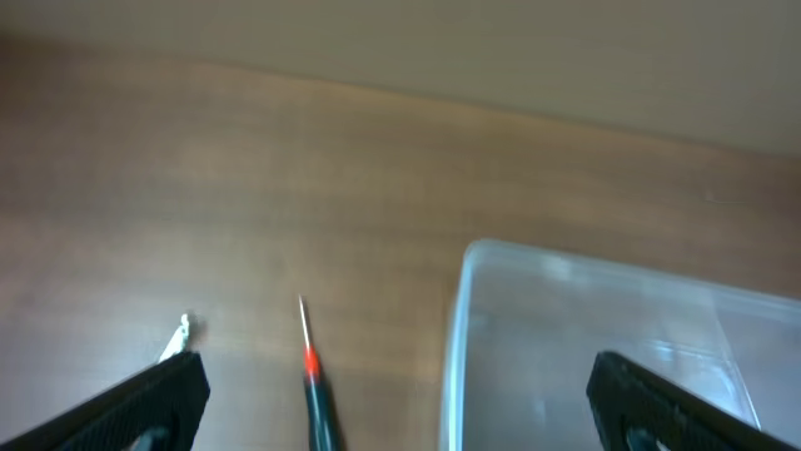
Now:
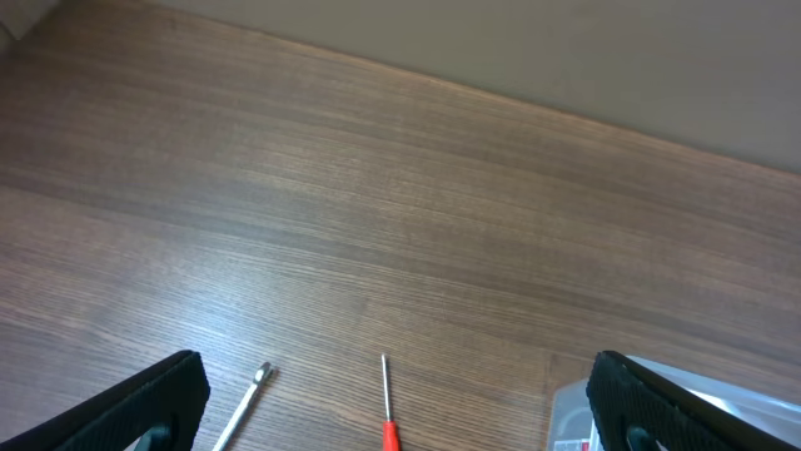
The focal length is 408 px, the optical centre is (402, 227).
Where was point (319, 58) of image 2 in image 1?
[224, 74]
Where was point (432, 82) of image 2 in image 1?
[327, 86]
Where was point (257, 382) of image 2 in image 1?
[184, 335]
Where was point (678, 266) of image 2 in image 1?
[543, 204]
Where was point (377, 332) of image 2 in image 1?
[294, 282]
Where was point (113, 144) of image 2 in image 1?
[24, 156]
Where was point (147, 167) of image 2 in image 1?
[61, 172]
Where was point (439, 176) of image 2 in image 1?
[339, 156]
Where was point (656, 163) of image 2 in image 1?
[518, 133]
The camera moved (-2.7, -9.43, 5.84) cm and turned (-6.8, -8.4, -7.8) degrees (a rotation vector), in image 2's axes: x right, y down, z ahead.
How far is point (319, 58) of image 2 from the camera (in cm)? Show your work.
In image 1: (224, 74)
Lens distortion: small
With the camera's turn undone = (224, 74) rotated by (6.8, 8.4, 7.8) degrees = (309, 6)
Parallax in y = 6 − 58 = -52 px
Pixels from centre = 6 − 227 = -221 px
Depth = (focal length × move down − pixels from centre × move ahead) / parallax = (408 × (-9.43) − (-221) × 5.84) / (-52) = (-3847.44 − (-1290.64)) / (-52) = -2556.8 / (-52) = 49.2 cm
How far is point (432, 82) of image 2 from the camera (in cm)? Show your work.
In image 1: (327, 86)
Lens distortion: small
With the camera's turn undone = (327, 86) rotated by (6.8, 8.4, 7.8) degrees = (409, 26)
Parallax in y = 26 − 82 = -56 px
Pixels from centre = 26 − 227 = -201 px
Depth = (focal length × move down − pixels from centre × move ahead) / parallax = (408 × (-9.43) − (-201) × 5.84) / (-56) = (-3847.44 − (-1173.84)) / (-56) = -2673.6 / (-56) = 47.7 cm
